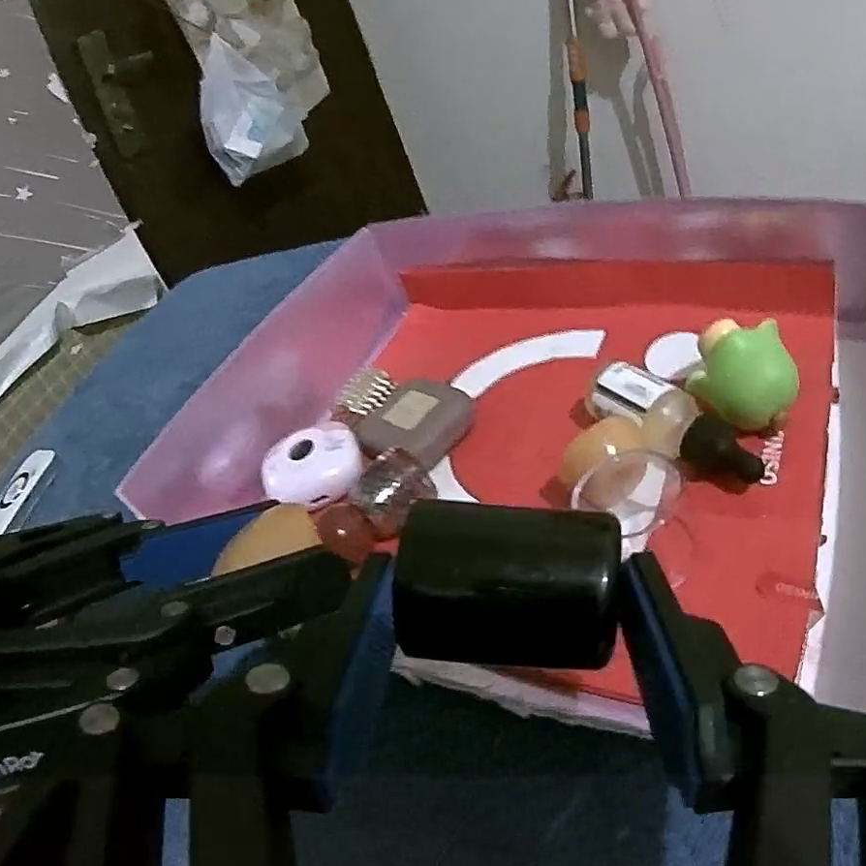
Query: Tapping the green-hooded bear figurine on its right side as the camera sees it: will that move the green-hooded bear figurine away from the black cylinder near (x=498, y=585)?
A. yes
B. no
Result: B
Query: Which way does the black cylinder near (x=498, y=585) slide in the picture if it's pulled toward the green-hooded bear figurine, right or left?
A. left
B. right
Result: B
Query: For a time-of-flight sensor at the lens, would the black cylinder near (x=498, y=585) or the green-hooded bear figurine return its echo earlier? Select the green-hooded bear figurine or the black cylinder near (x=498, y=585).
A. the green-hooded bear figurine
B. the black cylinder
Result: B
Query: If a depth cutoff kept only the closer of the black cylinder near (x=498, y=585) and the green-hooded bear figurine, would the black cylinder near (x=498, y=585) be cut out?
A. yes
B. no
Result: B
